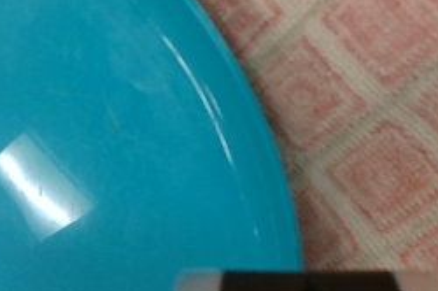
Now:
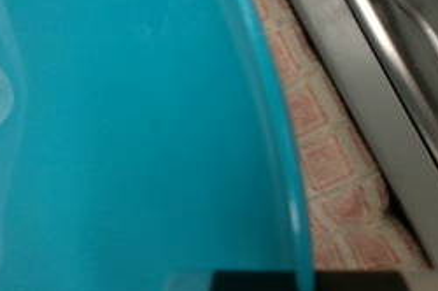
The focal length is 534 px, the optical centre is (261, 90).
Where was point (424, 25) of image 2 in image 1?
out of view
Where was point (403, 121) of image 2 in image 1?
out of view
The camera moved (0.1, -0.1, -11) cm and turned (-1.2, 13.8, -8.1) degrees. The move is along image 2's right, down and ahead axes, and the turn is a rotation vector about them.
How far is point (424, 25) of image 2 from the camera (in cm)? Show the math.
Same point in image 1: out of view, so can't triangulate
Depth ≈ 21.7 cm
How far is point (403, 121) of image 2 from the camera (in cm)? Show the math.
Same point in image 1: out of view, so can't triangulate
Depth ≈ 17.9 cm
